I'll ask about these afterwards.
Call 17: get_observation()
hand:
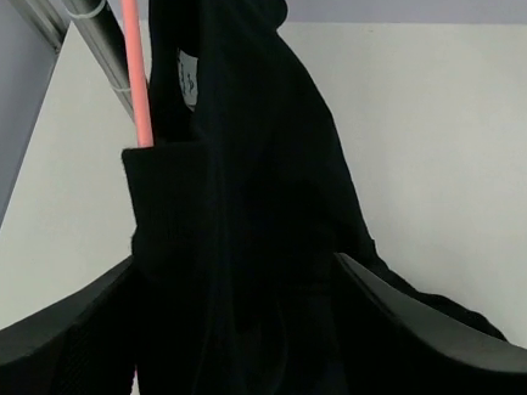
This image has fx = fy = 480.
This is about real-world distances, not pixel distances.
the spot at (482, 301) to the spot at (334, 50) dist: 34 cm
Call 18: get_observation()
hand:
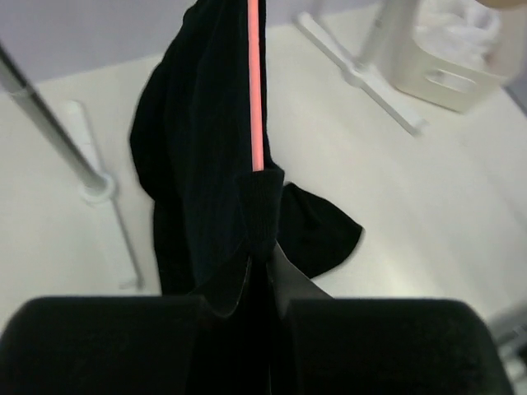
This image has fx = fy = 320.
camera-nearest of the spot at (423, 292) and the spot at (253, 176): the spot at (253, 176)
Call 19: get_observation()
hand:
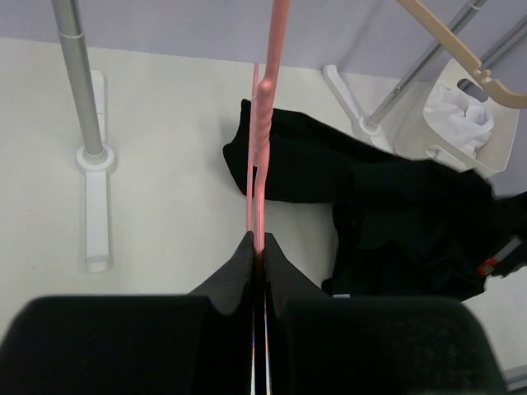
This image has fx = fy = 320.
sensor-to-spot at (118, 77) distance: 61 cm
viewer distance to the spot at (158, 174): 55 cm
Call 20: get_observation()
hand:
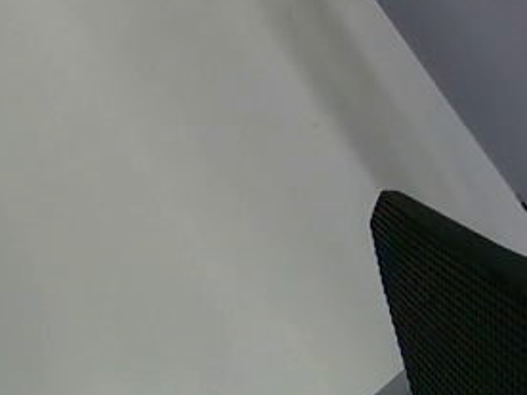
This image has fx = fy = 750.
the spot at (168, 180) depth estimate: 48 cm
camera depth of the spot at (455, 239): 12 cm
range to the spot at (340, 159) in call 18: 60 cm
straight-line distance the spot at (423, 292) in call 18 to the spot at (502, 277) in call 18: 15 cm
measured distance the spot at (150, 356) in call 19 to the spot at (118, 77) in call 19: 68 cm
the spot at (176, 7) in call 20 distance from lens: 57 cm
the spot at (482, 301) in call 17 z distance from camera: 47 cm
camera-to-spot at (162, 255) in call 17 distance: 12 cm
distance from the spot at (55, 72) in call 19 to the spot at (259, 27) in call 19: 39 cm
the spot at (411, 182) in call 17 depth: 52 cm
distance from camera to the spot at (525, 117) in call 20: 85 cm
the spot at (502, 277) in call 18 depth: 54 cm
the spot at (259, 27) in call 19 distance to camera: 65 cm
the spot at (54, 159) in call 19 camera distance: 51 cm
